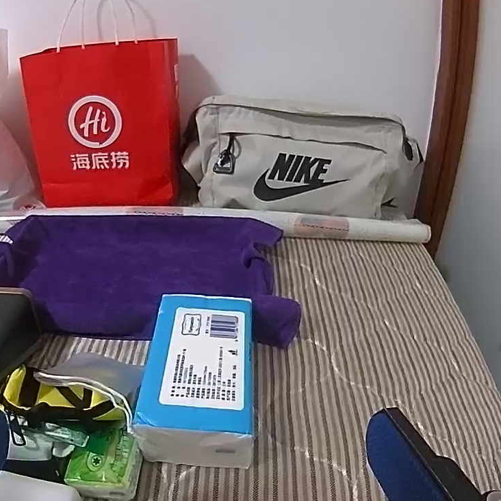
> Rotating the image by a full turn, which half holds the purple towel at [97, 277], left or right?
left
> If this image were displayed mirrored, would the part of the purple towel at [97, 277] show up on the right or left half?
right
